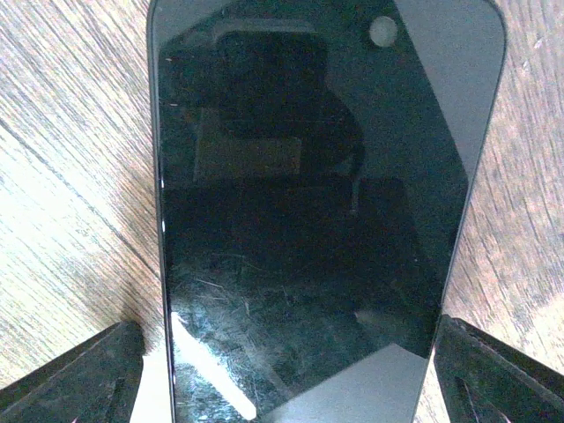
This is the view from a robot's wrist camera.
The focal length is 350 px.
### How far to the left or right of where the gripper is pointing is the phone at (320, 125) (mm)? A rough figure will do. Use a full sentence.
Seen from the wrist camera, the phone is offset from the fingertips by 6mm to the right.

### From this vantage point, how far off is the phone (mm)? A rough figure will do. Use a full sentence.
From the look of it, the phone is 70mm from the camera.

